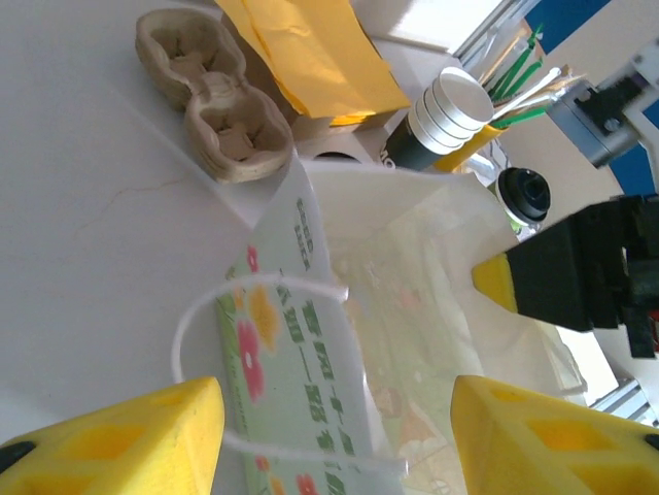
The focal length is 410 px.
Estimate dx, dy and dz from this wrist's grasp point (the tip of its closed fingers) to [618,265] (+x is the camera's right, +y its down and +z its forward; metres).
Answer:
(0.136, -0.026, 0.098)

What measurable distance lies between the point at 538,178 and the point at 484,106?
13.9cm

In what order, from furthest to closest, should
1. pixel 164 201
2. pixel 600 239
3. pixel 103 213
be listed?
1. pixel 164 201
2. pixel 103 213
3. pixel 600 239

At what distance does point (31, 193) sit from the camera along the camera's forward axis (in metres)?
0.372

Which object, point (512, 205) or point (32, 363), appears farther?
point (512, 205)

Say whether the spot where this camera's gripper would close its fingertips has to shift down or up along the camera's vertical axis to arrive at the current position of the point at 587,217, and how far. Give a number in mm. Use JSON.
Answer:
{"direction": "up", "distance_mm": 50}

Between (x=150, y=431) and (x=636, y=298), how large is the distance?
7.66 inches

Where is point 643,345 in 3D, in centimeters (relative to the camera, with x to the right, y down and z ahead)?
(13.5, 4.3, 17.3)

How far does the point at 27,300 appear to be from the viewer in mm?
338

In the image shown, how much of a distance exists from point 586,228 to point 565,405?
156 millimetres

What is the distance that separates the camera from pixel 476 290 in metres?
0.270

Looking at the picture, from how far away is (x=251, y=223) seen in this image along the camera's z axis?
469 mm

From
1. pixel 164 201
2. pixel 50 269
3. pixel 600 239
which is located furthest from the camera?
pixel 164 201

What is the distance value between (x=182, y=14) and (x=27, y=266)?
0.316 meters

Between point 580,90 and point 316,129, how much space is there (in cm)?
38.4

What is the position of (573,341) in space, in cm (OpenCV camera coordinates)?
(40.4, 15.8, 66.8)

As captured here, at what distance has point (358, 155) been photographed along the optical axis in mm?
598

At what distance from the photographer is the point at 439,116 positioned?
49.4 centimetres

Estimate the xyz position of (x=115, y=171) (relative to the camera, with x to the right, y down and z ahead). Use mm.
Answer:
(-223, -78, 418)

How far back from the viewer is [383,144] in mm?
601

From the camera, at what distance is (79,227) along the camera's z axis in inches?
14.96

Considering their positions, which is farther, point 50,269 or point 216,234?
point 216,234

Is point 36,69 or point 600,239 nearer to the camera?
point 600,239

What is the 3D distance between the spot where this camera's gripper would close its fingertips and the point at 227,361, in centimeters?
30.3

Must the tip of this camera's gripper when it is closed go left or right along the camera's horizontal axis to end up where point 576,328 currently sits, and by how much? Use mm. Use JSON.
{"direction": "right", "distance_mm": 123}

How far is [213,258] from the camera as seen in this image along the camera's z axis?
0.431 metres

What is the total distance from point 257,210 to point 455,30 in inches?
25.26
